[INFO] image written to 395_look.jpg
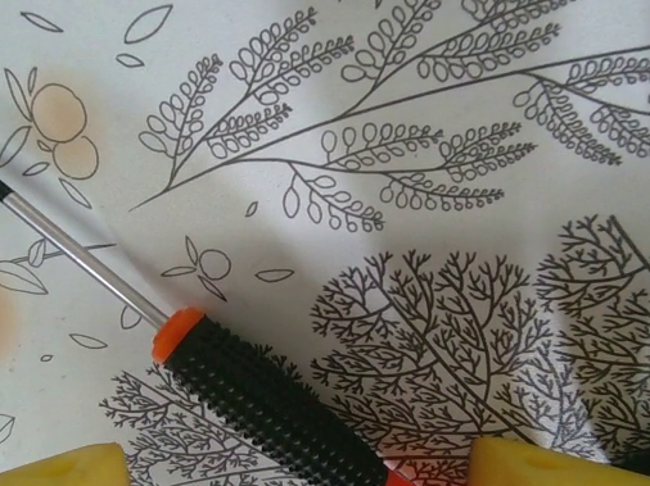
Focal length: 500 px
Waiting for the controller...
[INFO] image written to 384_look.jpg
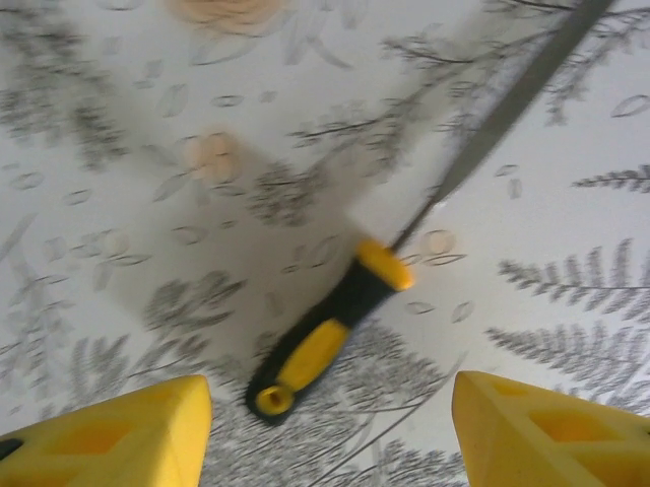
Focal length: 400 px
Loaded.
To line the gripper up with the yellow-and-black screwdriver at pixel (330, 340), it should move 0 millimetres left and 5 millimetres up.
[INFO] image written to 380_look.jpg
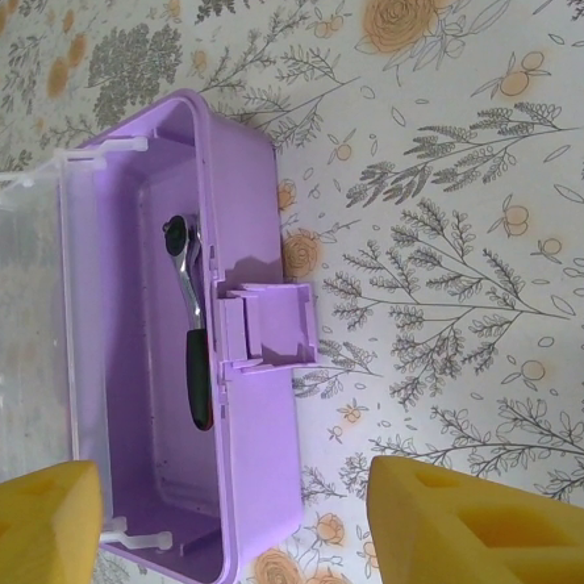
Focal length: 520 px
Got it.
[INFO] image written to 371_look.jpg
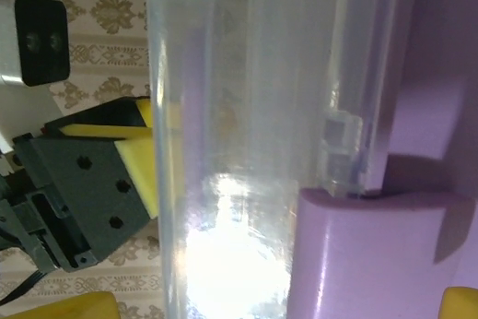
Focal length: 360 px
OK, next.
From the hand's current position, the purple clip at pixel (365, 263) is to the right.
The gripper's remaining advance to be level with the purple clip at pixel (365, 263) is 7 millimetres.
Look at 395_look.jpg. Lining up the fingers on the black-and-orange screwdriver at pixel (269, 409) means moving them 5 millimetres left and 17 millimetres up.
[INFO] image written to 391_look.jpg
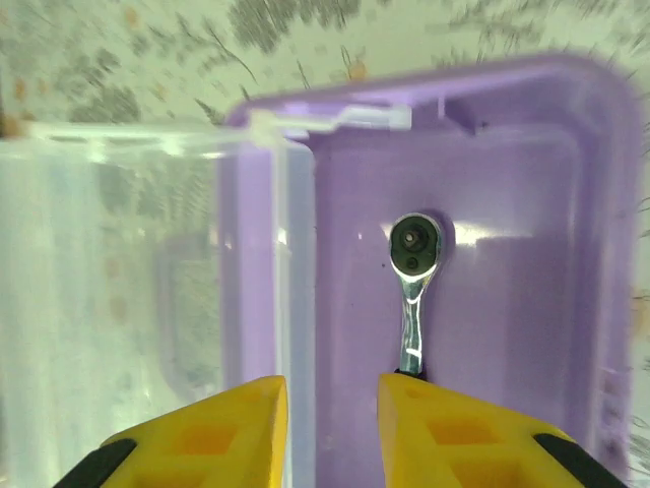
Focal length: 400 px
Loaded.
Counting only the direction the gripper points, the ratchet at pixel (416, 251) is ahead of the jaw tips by 102 millimetres.
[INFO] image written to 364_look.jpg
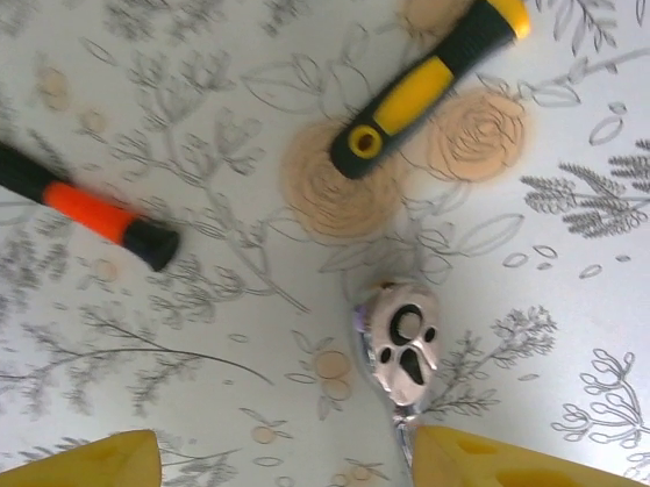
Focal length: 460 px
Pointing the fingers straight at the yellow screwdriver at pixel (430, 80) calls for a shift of 39 millimetres right and 68 millimetres up.
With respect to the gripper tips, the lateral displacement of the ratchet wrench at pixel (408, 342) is 38 millimetres right.
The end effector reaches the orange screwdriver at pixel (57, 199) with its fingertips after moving 80 millimetres left, 29 millimetres up and 87 millimetres forward.
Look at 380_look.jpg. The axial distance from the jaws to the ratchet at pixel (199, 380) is 215 millimetres.
